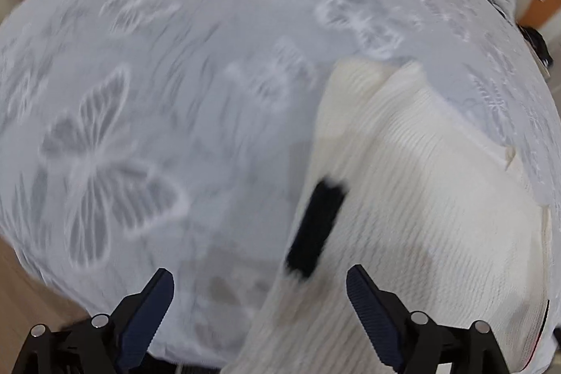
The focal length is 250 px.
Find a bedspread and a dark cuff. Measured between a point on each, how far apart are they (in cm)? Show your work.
Bedspread: pixel (138, 99), depth ≈ 17.0 cm
Dark cuff: pixel (318, 227), depth ≈ 11.5 cm
Offset in the image plane ≈ 15.5 cm
Depth offset = 17.0 − 11.5 = 5.5 cm
Straight-line distance = √(offset in the image plane² + depth offset²) = √(15.5² + 5.5²) = 16.4 cm
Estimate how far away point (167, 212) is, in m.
0.157
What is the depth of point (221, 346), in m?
0.146
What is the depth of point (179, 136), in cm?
16.7
